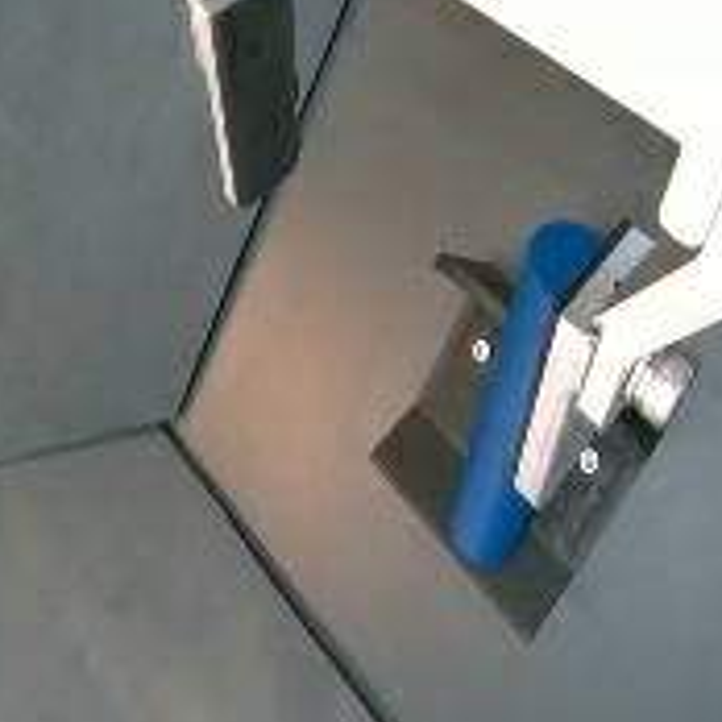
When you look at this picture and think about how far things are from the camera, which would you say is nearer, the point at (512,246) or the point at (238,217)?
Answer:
the point at (512,246)
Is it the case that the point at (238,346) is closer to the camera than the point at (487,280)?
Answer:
no
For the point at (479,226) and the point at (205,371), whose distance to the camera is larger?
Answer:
the point at (205,371)
